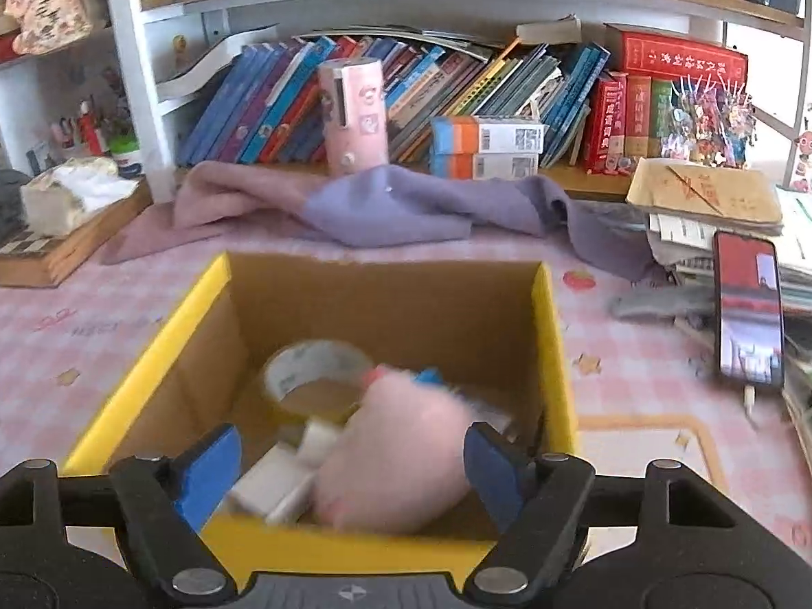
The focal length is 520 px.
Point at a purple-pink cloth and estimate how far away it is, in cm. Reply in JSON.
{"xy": [387, 204], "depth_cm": 58.6}
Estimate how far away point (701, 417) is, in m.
0.344
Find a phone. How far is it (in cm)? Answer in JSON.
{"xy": [745, 263], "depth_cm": 38.7}
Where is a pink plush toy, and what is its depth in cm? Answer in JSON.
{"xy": [394, 471], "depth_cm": 26.0}
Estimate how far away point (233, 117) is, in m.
0.741
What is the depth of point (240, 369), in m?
0.421
